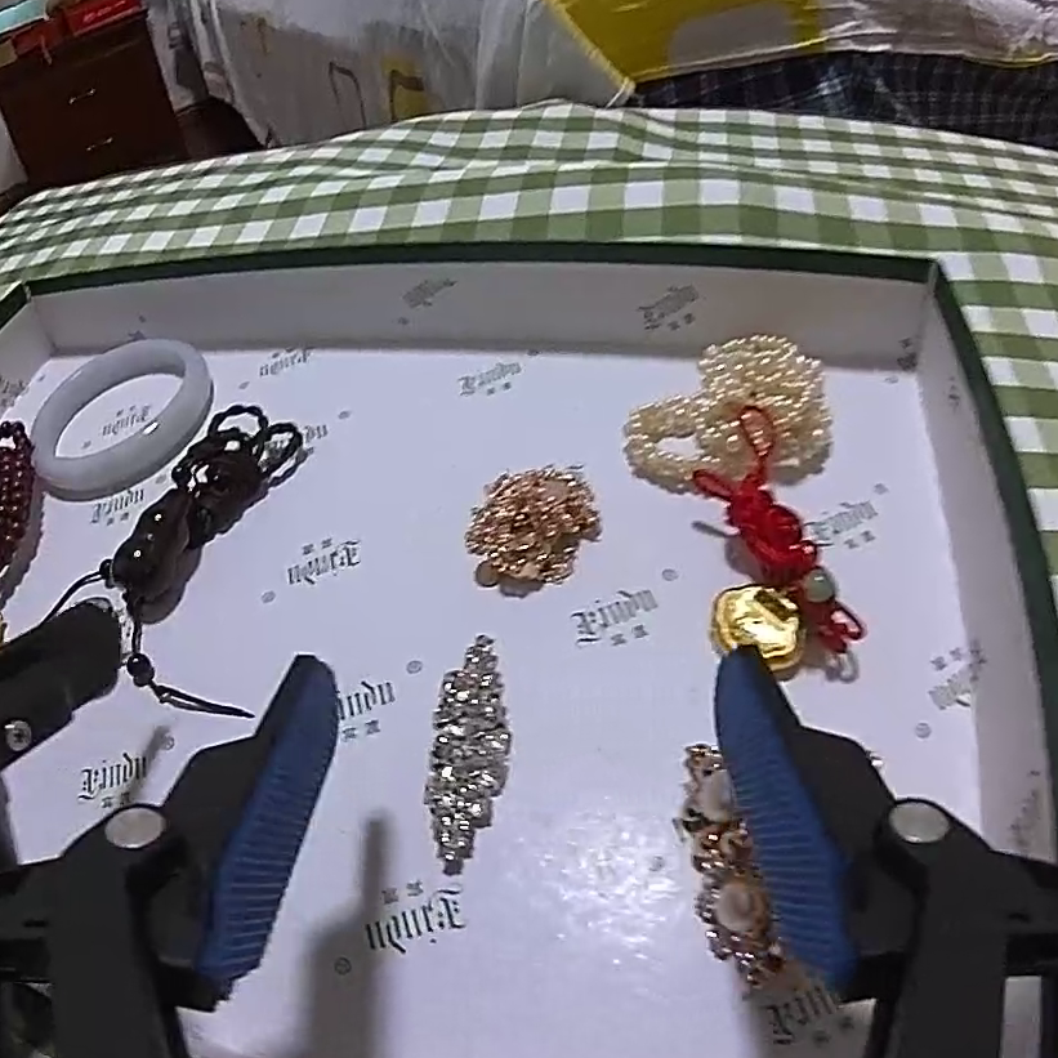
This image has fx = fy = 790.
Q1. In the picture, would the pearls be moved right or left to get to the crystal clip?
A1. left

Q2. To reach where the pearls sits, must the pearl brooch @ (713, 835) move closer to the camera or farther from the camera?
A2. farther

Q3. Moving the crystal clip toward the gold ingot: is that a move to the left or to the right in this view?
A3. right

